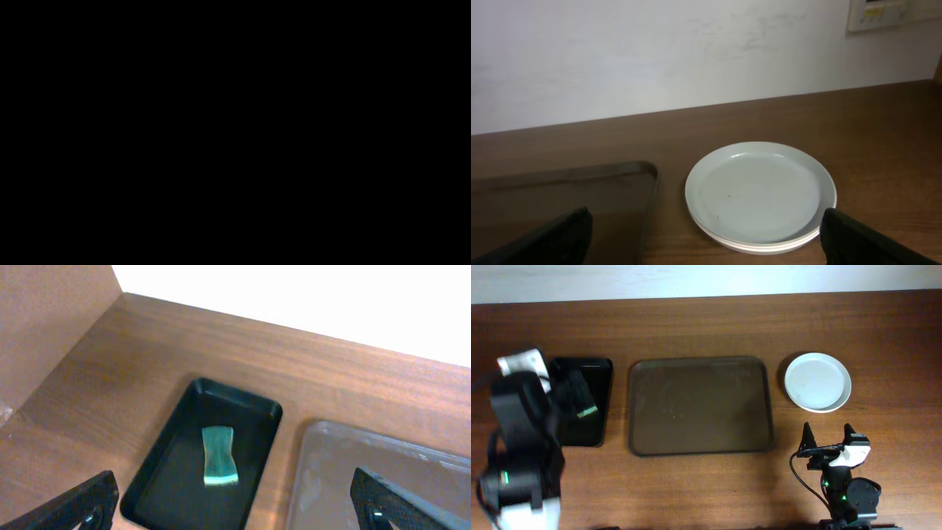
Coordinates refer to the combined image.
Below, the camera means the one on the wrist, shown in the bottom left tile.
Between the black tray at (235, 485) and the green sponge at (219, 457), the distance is 56 millimeters.
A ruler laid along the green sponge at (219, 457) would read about 100 millimeters.
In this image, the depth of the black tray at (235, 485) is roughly 404 millimeters.
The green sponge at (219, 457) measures 48 millimeters across.
